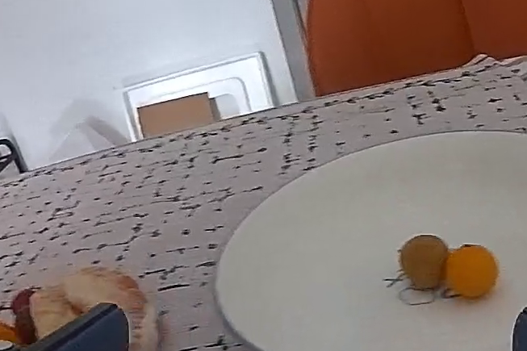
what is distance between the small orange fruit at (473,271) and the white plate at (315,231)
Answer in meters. Around 0.105 meters.
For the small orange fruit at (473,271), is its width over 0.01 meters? Yes.
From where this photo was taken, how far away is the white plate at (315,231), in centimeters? Around 34.2 centimeters.
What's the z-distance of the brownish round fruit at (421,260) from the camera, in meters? Around 0.283 meters.
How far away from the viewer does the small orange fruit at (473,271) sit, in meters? Around 0.266 meters.
